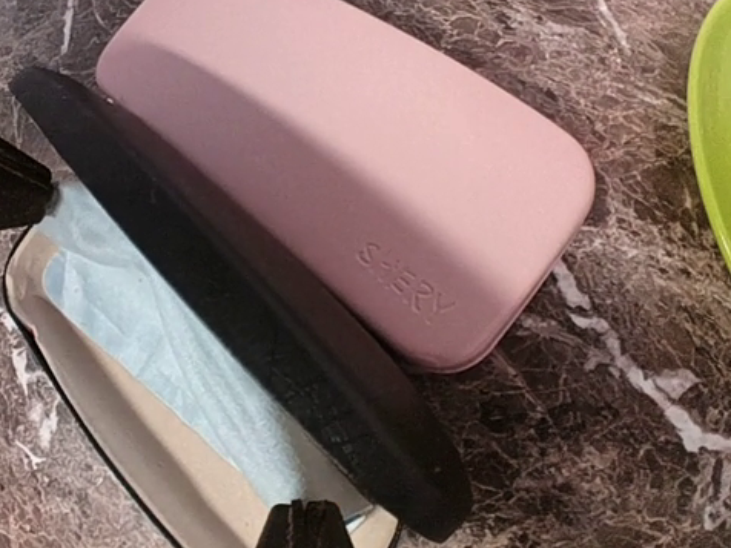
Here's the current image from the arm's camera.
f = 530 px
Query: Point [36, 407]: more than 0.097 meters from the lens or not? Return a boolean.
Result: True
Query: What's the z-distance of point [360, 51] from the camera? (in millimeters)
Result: About 136 millimeters from the camera.
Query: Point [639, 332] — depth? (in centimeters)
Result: About 13.6 centimeters from the camera.
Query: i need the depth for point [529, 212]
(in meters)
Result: 0.119 meters from the camera.
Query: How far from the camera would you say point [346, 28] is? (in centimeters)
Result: Roughly 13.9 centimeters from the viewpoint.
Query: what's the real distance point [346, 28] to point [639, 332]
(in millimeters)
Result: It comes to 120 millimeters.
